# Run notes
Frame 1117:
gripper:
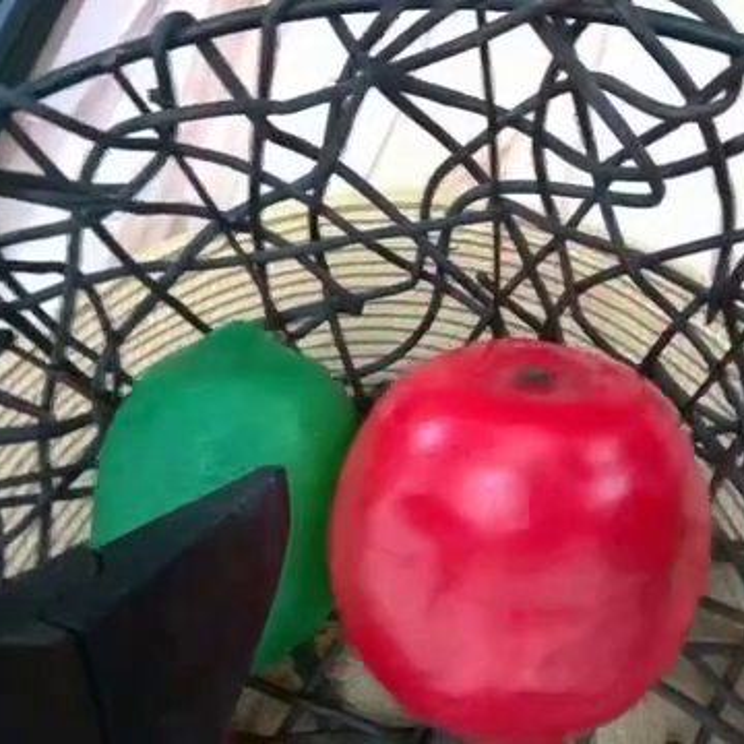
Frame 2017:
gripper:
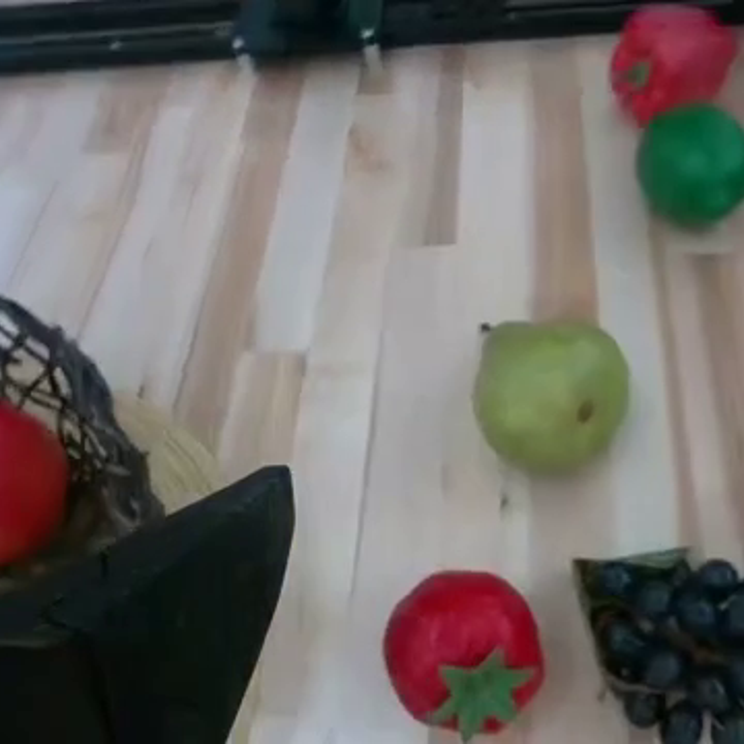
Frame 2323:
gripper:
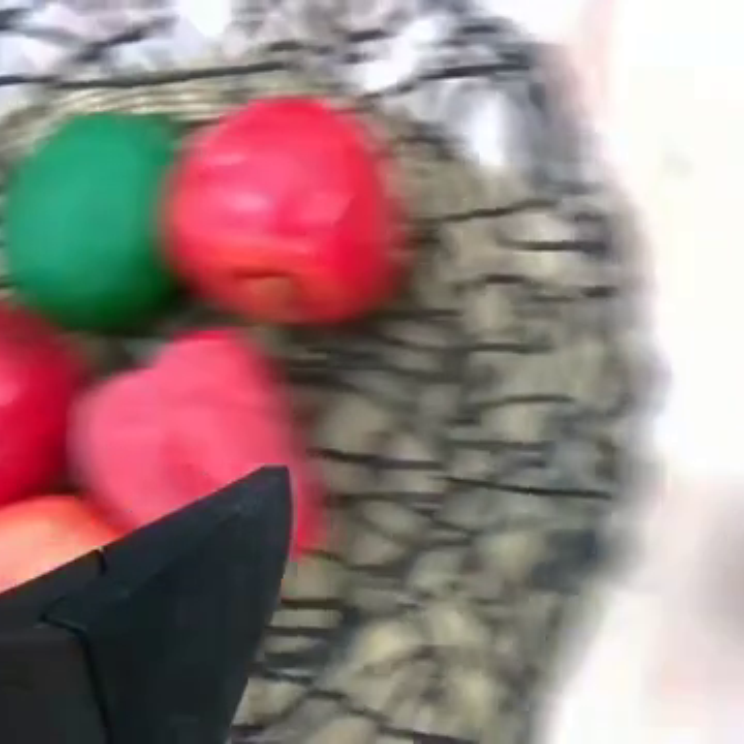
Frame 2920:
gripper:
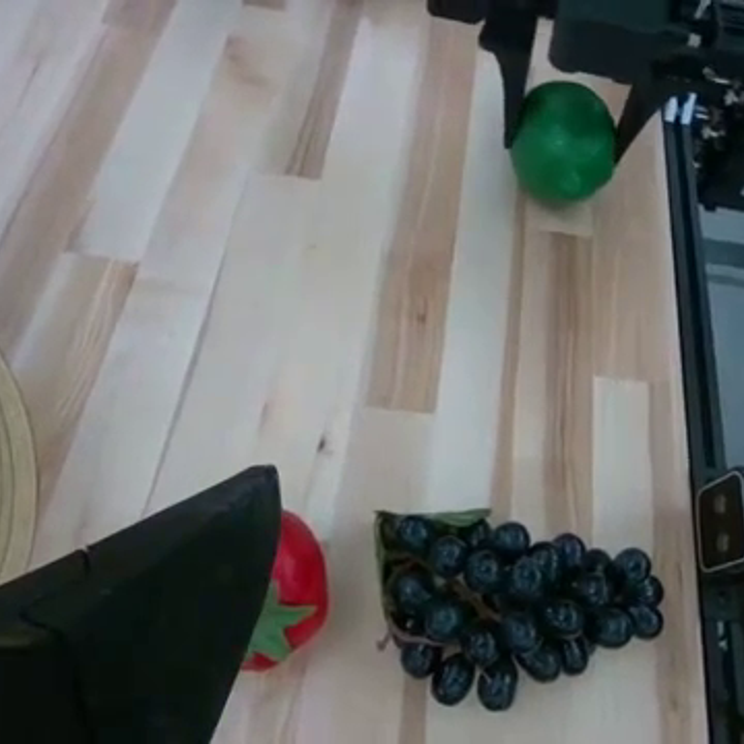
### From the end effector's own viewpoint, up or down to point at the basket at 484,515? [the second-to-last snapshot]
down

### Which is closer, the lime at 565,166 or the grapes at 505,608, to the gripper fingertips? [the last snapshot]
grapes

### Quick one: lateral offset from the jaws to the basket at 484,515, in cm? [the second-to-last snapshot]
0.5 to the left

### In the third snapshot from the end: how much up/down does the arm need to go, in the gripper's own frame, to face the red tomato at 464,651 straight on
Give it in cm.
13.2 down

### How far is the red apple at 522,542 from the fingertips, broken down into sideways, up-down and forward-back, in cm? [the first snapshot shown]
0.1 to the left, 1.2 down, 0.4 forward

